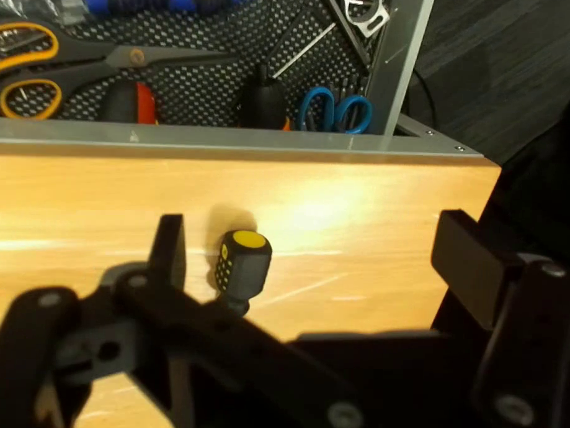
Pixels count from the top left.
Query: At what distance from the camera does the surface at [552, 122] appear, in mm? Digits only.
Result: 1559
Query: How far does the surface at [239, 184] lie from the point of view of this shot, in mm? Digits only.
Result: 286
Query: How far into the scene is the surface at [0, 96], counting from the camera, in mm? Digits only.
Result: 293
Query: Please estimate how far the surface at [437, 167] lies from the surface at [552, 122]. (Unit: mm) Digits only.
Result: 1459
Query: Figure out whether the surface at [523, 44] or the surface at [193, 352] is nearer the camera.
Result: surface at [193, 352]
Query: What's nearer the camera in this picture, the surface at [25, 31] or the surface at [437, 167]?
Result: surface at [25, 31]
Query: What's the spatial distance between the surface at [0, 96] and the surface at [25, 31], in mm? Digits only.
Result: 47
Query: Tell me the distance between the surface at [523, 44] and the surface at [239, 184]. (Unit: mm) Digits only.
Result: 1369
